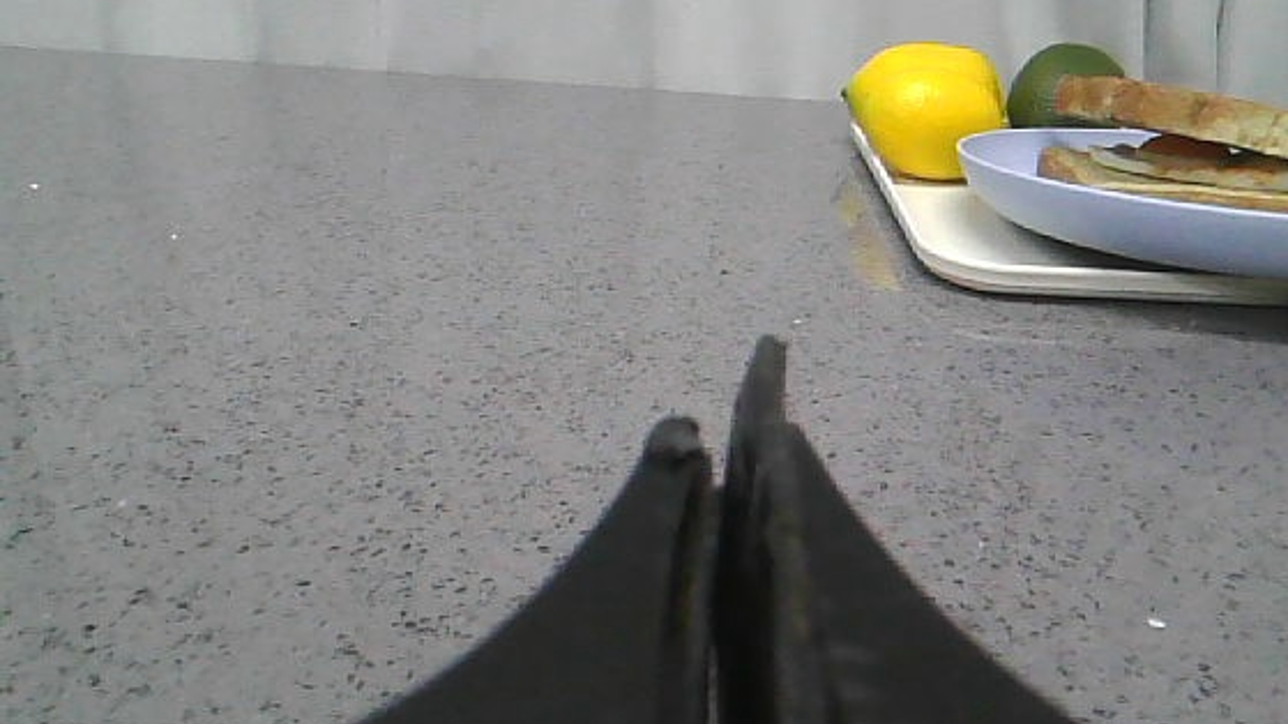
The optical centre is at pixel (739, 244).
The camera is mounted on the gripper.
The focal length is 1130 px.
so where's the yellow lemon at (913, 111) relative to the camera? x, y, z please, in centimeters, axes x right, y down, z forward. 8.9, -6.7, 57.4
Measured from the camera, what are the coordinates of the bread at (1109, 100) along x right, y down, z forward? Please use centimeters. 15.6, -6.0, 47.7
